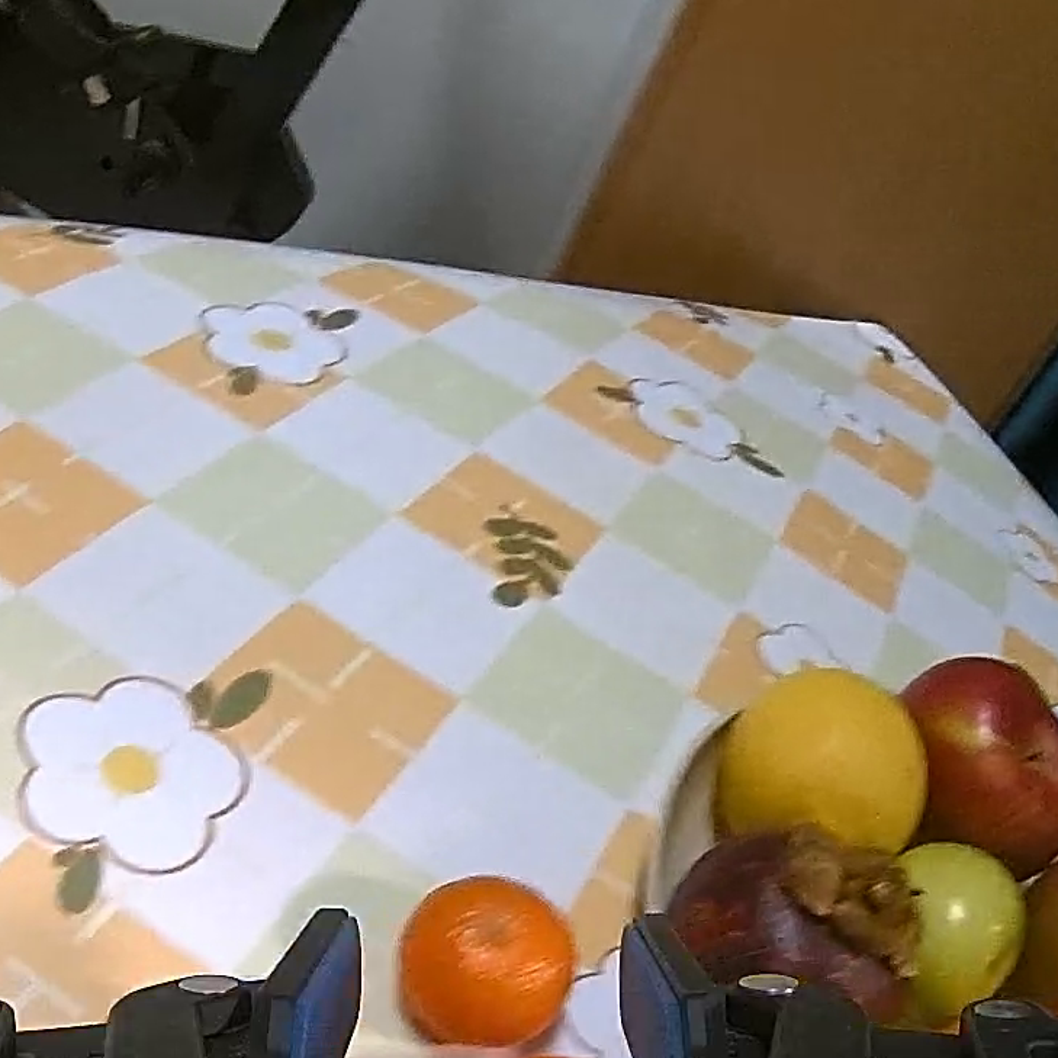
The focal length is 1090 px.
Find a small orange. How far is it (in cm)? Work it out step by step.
Position in the image: (485, 945)
Opposite edges: (399, 960), (575, 960)
Size in pixels = 575 − 399 = 176 px
Actual size ≈ 3.6 cm
Depth = focal length × actual size / size in pixels = 1090 × 3.6 / 176 = 22.3 cm
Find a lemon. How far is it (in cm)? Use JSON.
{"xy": [823, 749], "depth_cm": 25.8}
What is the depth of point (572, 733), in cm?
30.3
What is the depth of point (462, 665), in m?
0.30
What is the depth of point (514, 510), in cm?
36.1
